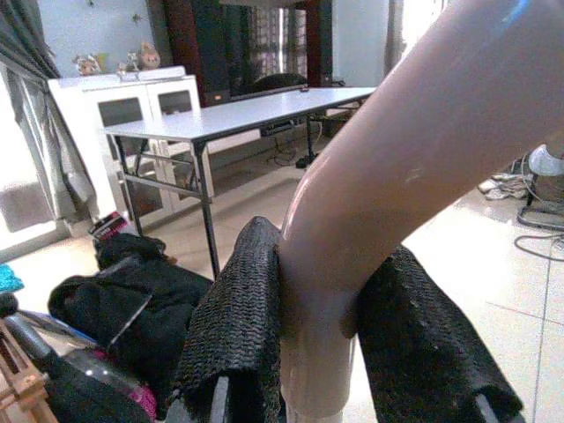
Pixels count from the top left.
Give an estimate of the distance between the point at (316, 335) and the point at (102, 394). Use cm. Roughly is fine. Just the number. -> 90
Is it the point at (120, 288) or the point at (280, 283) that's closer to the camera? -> point at (280, 283)
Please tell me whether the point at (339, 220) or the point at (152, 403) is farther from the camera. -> point at (152, 403)
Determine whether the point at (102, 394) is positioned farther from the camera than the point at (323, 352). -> yes
